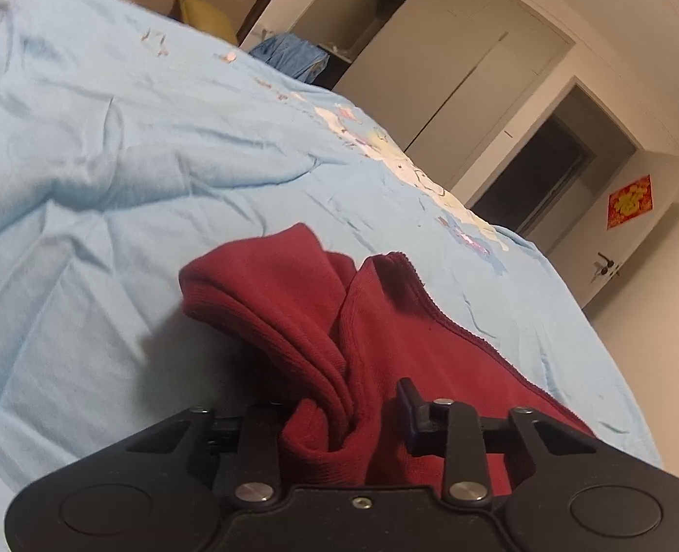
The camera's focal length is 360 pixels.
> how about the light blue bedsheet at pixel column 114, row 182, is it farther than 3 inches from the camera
Yes
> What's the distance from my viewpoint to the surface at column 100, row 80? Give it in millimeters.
265 millimeters
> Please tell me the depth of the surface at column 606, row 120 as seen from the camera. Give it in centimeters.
235.3 centimeters
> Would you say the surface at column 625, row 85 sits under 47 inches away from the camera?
No
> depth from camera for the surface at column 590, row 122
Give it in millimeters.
3033 millimeters
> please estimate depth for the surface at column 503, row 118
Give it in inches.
98.6 inches
